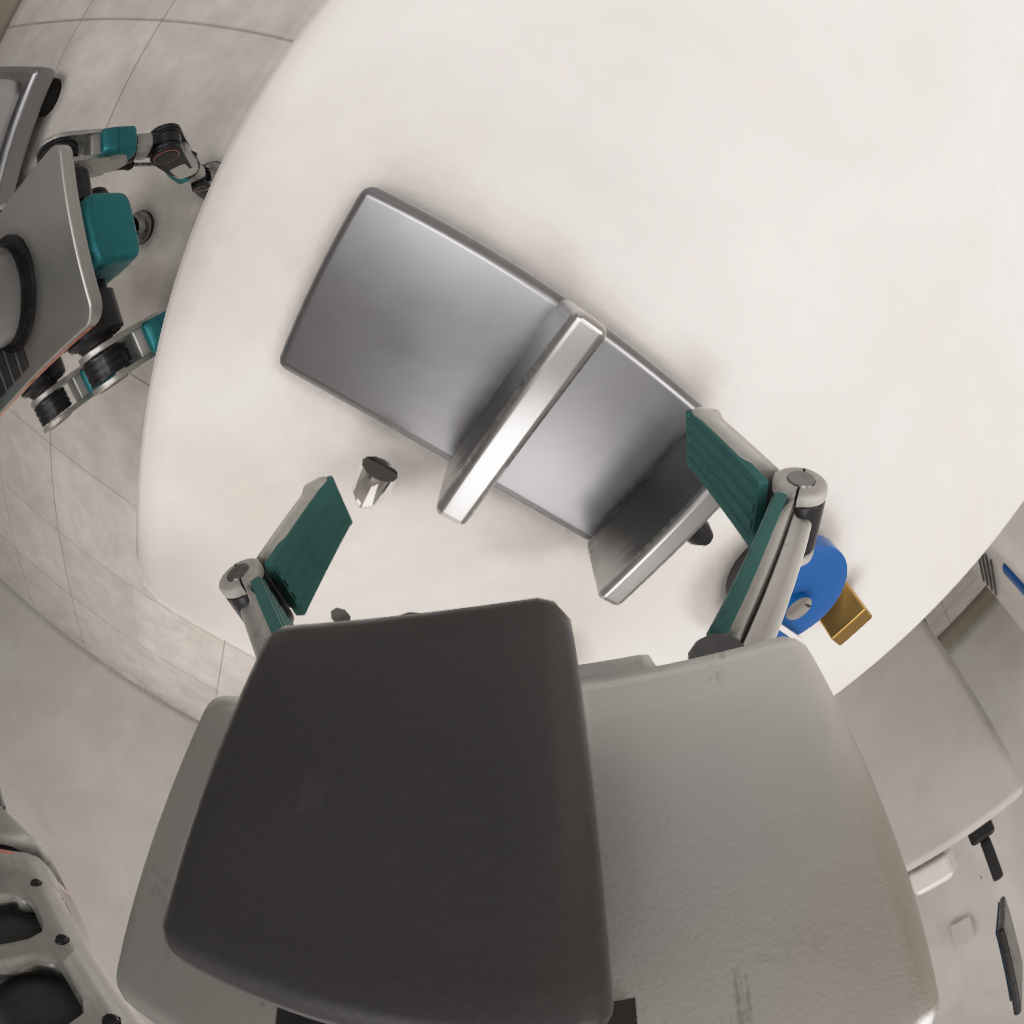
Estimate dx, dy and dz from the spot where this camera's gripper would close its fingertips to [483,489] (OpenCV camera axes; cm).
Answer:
(-1.3, 0.6, 5.5)

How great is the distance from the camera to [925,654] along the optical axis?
1.173 meters

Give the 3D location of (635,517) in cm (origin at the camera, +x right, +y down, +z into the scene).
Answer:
(8.0, 0.4, 27.6)

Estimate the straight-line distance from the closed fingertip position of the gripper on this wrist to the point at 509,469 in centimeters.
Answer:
11.6

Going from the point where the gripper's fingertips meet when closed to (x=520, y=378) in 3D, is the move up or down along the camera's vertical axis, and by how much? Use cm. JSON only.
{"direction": "up", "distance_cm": 4.6}

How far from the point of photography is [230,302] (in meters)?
0.237

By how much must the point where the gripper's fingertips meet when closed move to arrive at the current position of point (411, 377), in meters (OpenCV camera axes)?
(-0.059, -0.064, 0.081)

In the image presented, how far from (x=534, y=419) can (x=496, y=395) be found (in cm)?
4.7

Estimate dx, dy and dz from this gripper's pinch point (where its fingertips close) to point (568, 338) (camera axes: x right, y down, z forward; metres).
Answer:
(0.027, -0.059, 0.013)

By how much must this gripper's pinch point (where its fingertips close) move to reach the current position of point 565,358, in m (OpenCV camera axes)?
(0.026, -0.052, 0.018)

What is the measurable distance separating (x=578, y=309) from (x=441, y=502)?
0.397 ft

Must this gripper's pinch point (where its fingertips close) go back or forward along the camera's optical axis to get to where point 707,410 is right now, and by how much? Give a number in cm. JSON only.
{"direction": "back", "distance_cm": 2.2}

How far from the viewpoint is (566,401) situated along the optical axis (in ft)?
0.860

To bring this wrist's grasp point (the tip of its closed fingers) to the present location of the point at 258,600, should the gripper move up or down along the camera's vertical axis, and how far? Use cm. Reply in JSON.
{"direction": "down", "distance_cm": 4.3}

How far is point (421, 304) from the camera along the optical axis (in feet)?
0.751

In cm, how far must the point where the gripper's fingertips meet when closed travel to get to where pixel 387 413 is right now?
12.9

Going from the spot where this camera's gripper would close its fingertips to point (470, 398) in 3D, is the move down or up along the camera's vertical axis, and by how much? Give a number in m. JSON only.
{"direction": "up", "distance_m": 0.051}

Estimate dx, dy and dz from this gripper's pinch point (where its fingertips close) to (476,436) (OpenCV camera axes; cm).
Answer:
(-1.7, -2.2, 5.9)

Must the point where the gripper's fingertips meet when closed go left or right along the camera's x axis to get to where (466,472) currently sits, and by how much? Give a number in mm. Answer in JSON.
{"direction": "left", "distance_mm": 22}

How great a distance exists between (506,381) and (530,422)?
0.146 ft
